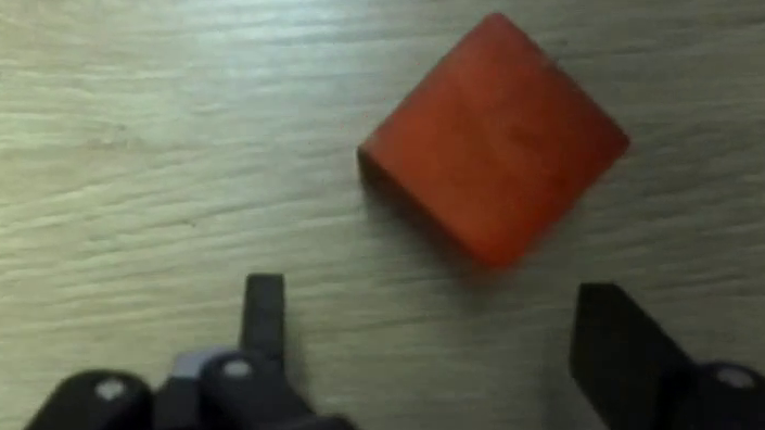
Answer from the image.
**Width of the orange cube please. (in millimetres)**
39

